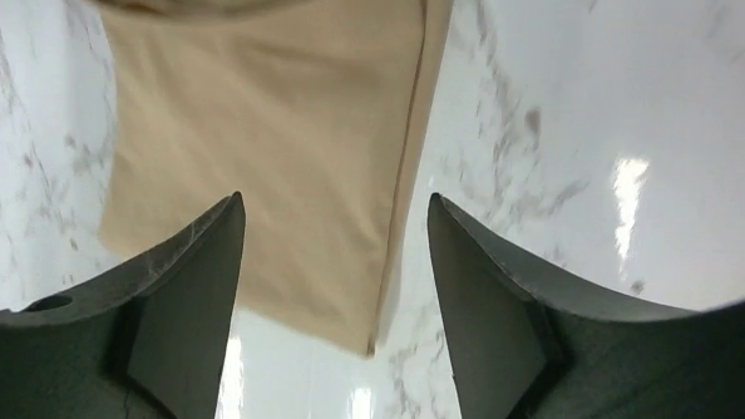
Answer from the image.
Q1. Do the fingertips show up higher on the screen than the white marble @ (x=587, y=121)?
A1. No

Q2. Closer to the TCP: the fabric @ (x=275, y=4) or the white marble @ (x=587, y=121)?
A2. The white marble

